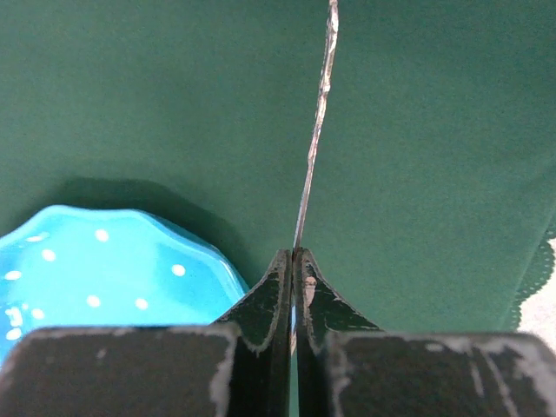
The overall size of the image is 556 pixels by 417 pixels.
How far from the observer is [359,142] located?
0.614 ft

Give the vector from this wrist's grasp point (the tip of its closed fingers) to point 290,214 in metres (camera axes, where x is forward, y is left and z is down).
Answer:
(0.057, 0.000, -0.016)

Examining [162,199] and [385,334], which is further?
[162,199]

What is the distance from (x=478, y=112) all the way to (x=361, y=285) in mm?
108

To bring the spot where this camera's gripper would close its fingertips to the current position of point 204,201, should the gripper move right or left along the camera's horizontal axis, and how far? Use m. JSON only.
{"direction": "left", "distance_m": 0.048}

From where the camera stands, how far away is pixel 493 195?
180 millimetres

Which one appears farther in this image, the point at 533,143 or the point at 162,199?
the point at 162,199

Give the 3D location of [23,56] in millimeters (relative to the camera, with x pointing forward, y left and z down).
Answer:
(211, 139, -83)

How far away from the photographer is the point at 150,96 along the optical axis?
0.20 m

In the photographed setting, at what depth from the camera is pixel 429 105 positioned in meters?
0.17

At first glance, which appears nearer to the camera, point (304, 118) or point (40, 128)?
point (304, 118)

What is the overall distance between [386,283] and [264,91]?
4.83 inches

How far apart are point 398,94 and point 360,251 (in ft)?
0.28

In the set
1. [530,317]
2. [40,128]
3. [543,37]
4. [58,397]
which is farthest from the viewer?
[40,128]

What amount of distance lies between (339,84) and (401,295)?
0.12 meters

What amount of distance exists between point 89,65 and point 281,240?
0.14 metres

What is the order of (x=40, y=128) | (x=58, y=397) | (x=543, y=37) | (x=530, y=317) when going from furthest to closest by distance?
(x=40, y=128) > (x=530, y=317) > (x=543, y=37) > (x=58, y=397)

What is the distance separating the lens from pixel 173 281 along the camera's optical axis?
0.23 meters

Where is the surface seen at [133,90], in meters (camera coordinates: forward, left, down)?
(0.205, 0.077, -0.063)

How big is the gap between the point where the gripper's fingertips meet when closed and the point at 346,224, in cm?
6.1

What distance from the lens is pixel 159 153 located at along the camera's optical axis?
21.2 centimetres

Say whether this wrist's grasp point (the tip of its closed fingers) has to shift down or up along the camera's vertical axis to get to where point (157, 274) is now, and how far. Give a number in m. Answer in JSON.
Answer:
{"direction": "down", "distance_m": 0.020}

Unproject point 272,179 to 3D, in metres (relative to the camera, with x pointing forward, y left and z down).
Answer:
(0.203, 0.003, -0.016)

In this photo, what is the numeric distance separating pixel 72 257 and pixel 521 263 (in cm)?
25.6

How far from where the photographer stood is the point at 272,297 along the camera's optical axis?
0.09m

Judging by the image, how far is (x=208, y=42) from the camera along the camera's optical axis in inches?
7.42

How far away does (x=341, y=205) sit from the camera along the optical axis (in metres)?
0.20
